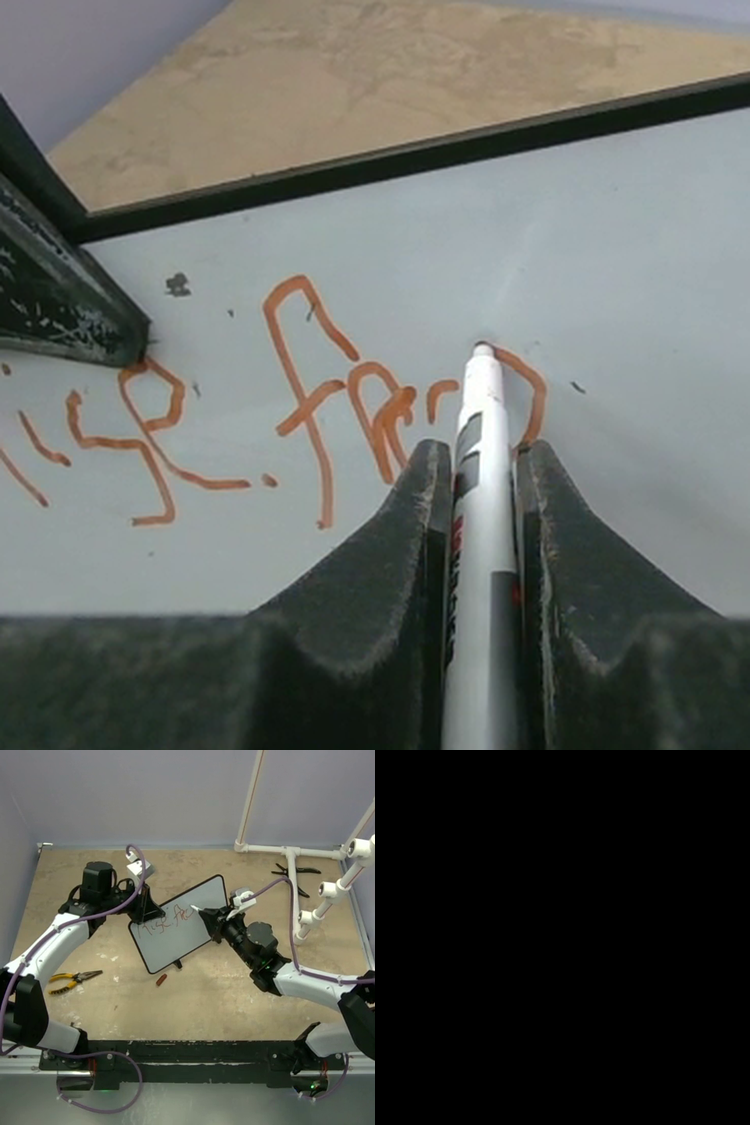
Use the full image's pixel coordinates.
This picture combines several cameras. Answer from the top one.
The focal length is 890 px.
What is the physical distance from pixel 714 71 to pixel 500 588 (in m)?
0.487

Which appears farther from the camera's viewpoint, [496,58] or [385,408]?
[496,58]

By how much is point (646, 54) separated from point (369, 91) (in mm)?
190

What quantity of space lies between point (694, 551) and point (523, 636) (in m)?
0.121

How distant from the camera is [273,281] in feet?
0.664

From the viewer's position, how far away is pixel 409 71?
2.002 feet

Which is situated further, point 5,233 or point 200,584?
point 200,584

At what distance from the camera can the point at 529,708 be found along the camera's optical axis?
3.61 inches

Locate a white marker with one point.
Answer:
(476, 478)

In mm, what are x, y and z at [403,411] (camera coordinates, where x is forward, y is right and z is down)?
(209, 7, 9)

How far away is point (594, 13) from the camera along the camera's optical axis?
1.983 feet

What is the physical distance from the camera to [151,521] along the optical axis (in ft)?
0.802

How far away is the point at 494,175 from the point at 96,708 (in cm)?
15.8

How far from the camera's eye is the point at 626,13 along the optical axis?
596mm

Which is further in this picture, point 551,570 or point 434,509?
point 434,509

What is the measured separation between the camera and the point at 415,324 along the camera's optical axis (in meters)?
0.197

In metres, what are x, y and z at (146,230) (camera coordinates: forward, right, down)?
(0.203, -0.049, -0.032)

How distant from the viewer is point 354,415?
213 mm
